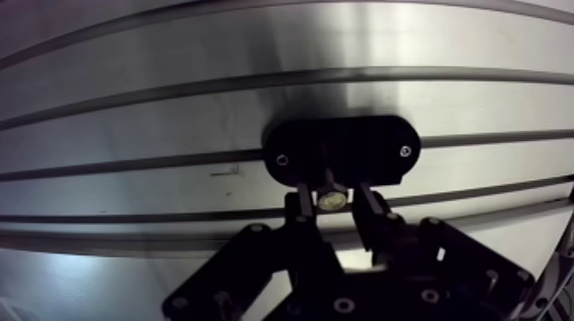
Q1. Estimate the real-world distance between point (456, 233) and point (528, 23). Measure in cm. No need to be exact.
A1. 17 cm

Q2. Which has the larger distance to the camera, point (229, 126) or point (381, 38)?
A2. point (229, 126)

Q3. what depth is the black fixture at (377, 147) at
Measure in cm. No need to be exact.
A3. 20 cm

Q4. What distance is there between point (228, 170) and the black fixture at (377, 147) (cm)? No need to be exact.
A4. 10 cm

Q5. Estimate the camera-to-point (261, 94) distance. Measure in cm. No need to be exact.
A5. 20 cm

